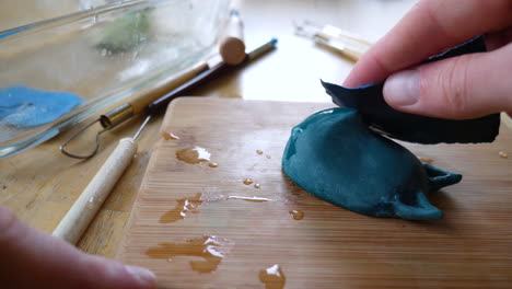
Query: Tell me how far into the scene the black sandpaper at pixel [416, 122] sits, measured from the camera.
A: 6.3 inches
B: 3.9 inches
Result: A
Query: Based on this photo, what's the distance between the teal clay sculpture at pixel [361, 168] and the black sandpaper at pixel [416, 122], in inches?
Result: 1.0 inches
